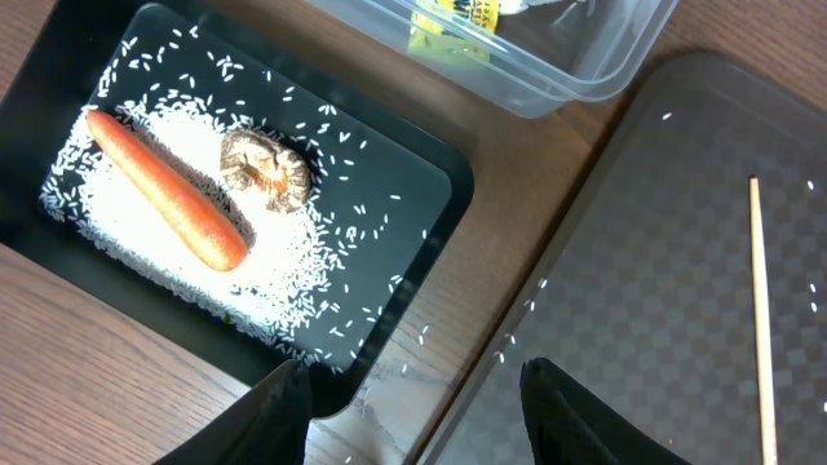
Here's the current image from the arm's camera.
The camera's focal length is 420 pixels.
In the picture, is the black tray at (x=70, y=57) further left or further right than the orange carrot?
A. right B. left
B

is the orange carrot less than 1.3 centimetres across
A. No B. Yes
A

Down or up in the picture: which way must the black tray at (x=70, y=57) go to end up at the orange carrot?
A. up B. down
B

